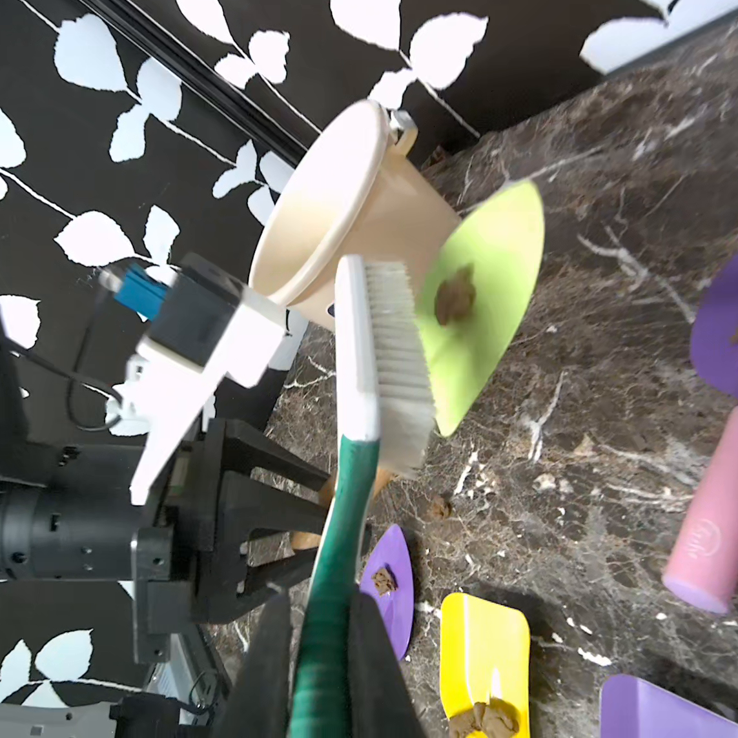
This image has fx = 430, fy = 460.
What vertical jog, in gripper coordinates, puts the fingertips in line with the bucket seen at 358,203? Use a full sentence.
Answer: The up/down offset of the bucket seen at 358,203 from the tool axis, in gripper coordinates, is 3.8 centimeters up.
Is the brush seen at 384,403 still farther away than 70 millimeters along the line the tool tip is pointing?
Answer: no
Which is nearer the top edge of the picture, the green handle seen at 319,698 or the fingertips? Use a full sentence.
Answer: The fingertips are closer to the top edge than the green handle seen at 319,698.
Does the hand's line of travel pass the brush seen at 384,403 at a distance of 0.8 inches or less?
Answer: no
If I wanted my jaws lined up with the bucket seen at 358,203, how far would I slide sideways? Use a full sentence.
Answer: The left-right offset of the bucket seen at 358,203 with respect to the end effector is 3.1 centimeters right.
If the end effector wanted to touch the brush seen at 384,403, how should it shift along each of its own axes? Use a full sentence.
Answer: Using the gripper's own axes, the move from the fingertips to the brush seen at 384,403 is 1.8 centimeters right, 2.5 centimeters up and 3.9 centimeters forward.
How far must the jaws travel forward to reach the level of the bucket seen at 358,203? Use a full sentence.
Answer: The bucket seen at 358,203 lies ahead of the gripper tips, along the gripper axis, by 30.0 centimeters.
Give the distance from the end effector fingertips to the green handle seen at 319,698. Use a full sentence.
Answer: The green handle seen at 319,698 is located 2.5 centimeters from the end effector's fingertips.
